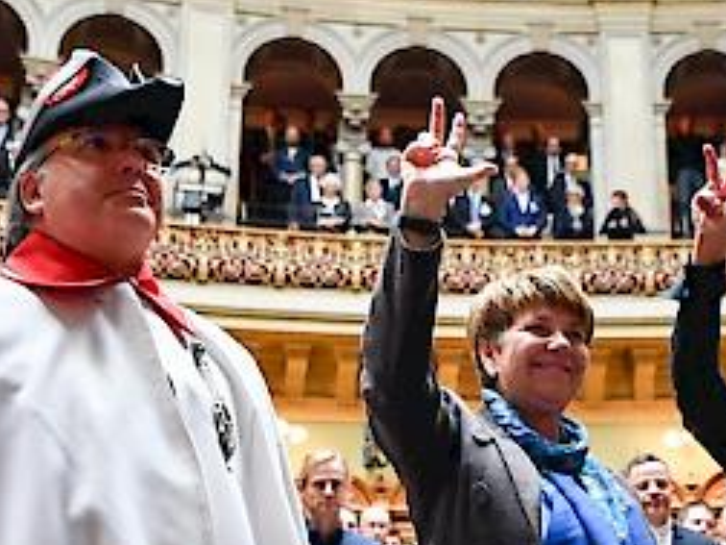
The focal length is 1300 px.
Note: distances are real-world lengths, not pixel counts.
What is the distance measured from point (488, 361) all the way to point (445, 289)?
1049 cm

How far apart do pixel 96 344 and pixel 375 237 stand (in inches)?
465

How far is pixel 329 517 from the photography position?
5.13 meters

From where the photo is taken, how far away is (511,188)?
46.0 ft

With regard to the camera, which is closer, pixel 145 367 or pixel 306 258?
pixel 145 367

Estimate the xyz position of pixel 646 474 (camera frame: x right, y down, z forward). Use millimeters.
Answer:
(1170, 833, 5248)

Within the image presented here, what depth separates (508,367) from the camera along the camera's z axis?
236 cm

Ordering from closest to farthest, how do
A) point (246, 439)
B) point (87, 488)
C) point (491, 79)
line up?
point (87, 488)
point (246, 439)
point (491, 79)

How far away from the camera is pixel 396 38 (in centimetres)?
1527

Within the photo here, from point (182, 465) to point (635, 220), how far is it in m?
12.1

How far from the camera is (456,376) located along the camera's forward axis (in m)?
13.3

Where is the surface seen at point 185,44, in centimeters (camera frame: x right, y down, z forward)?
(-188, -246, 1464)

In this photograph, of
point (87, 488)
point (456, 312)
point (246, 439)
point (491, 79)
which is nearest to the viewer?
point (87, 488)

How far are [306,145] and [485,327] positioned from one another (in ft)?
45.4

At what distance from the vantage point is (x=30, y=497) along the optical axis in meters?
1.66

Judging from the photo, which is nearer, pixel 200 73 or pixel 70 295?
pixel 70 295

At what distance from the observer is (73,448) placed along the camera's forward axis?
1.71m

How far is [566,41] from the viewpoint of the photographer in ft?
49.8

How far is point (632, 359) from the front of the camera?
13.2 m

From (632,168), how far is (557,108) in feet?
9.96

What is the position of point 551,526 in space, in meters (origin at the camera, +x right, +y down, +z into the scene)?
(0.32, 0.44, 2.20)

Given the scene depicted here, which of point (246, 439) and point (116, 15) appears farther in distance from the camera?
point (116, 15)

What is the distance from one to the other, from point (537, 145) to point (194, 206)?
512cm
